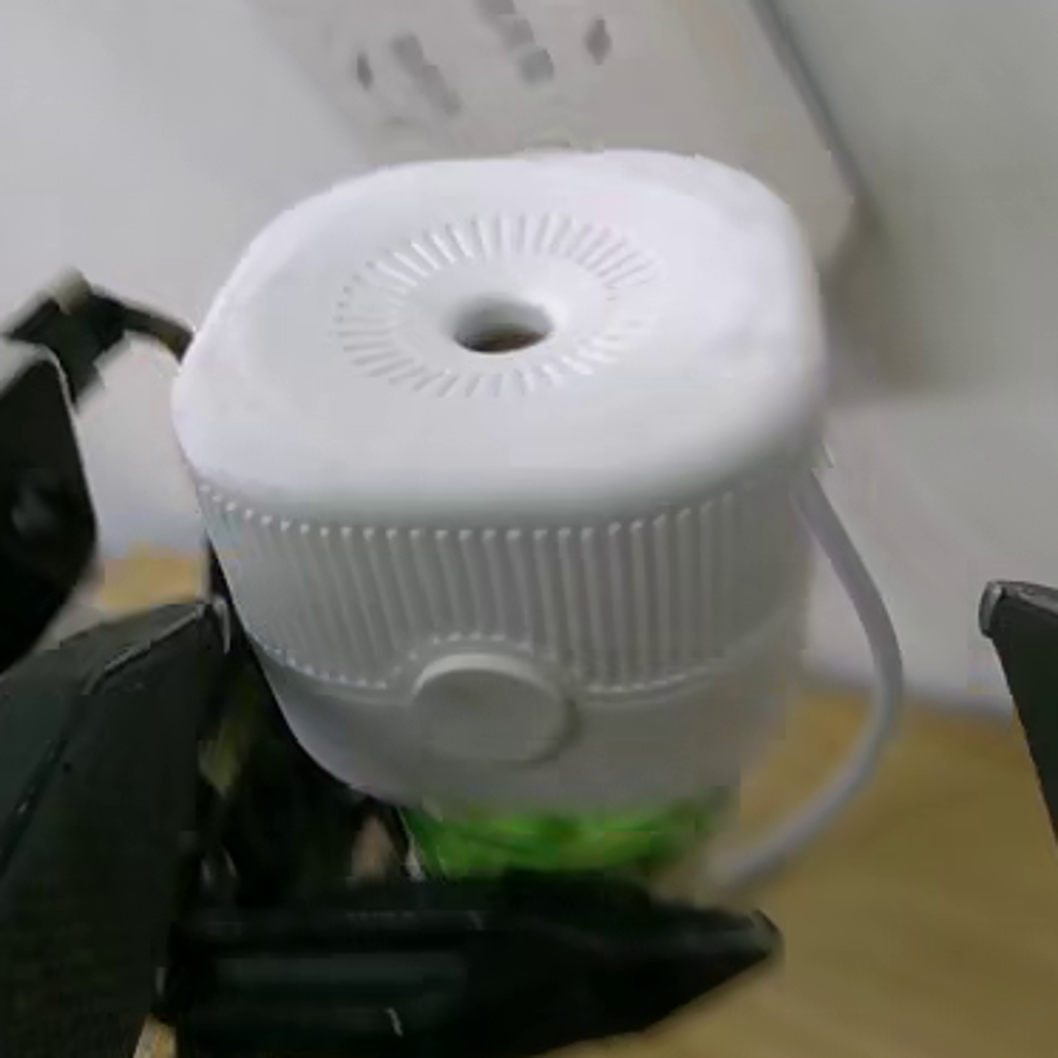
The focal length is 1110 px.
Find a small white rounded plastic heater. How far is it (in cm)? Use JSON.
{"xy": [497, 407], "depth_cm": 8.7}
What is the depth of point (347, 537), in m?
0.086
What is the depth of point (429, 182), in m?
0.112
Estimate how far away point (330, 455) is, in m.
0.086
